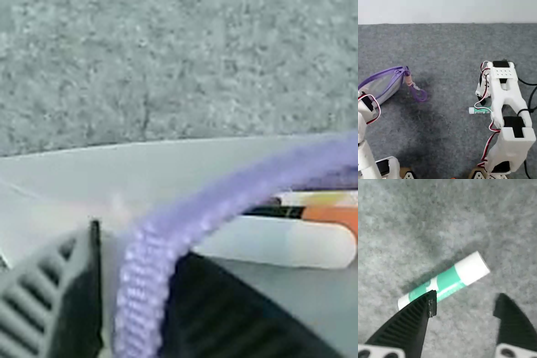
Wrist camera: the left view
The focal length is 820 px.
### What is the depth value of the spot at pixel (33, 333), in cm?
10.7 cm

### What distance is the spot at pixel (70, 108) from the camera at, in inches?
12.4 in

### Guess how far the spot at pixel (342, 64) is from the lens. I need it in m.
0.351 m

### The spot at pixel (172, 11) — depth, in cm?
33.8 cm

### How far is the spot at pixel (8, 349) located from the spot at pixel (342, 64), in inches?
10.7 in

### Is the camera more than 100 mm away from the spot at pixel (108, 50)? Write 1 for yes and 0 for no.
1

